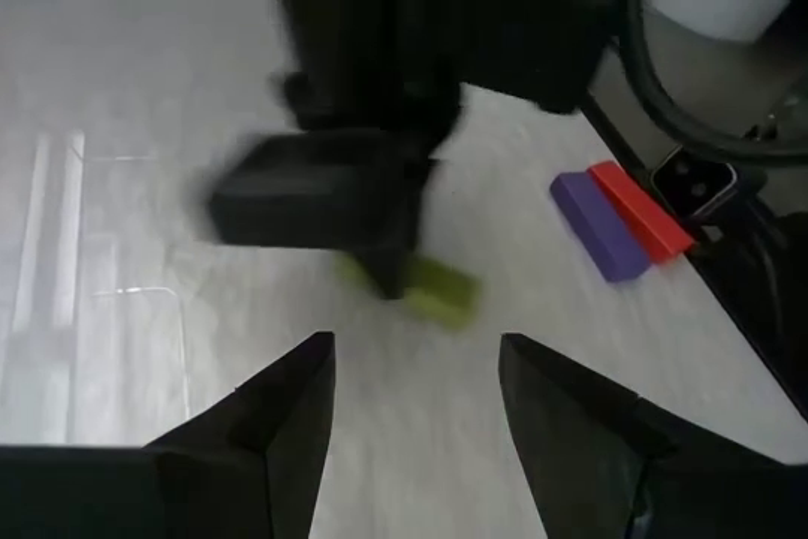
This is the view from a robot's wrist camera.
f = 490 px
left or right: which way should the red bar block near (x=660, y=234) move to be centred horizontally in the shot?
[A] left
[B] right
A

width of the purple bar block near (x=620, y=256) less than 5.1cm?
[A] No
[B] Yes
B

